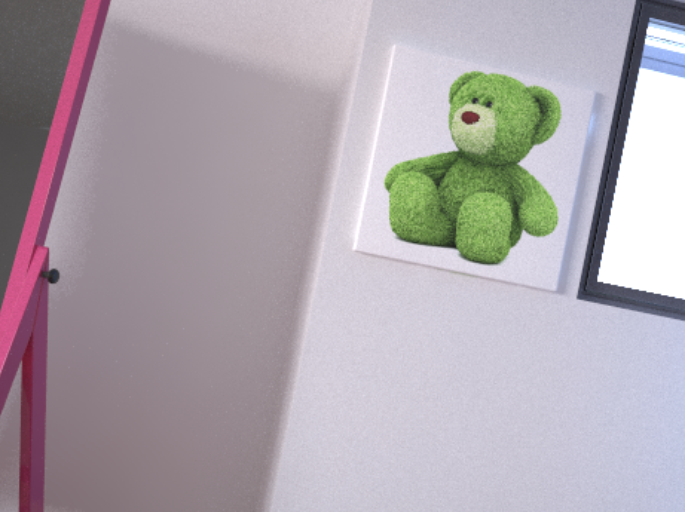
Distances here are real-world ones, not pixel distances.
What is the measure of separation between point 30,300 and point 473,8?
1108mm

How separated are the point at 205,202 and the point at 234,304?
249 mm

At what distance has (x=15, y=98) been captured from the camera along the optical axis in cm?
262

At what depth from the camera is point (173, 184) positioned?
3.09 m

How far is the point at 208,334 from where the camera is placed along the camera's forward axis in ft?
10.2

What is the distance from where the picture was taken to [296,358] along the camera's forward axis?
9.43 ft

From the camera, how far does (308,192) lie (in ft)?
10.3

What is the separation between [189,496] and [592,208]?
1.15 m

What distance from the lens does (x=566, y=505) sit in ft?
9.29

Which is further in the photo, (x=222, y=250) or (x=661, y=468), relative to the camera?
(x=222, y=250)

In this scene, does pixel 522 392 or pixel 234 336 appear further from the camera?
pixel 234 336

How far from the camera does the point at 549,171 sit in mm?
2814

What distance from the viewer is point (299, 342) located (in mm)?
2879

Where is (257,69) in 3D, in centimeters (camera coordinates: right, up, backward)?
(-20, 44, -312)

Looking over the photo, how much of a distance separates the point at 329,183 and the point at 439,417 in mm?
574

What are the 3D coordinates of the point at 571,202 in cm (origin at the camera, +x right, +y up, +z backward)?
(49, 11, -282)

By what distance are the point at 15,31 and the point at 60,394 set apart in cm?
86

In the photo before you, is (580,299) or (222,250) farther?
(222,250)

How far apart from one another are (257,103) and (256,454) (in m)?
0.83

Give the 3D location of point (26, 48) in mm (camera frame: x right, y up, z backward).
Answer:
(-620, 407, -2633)

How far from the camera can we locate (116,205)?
3.08 metres
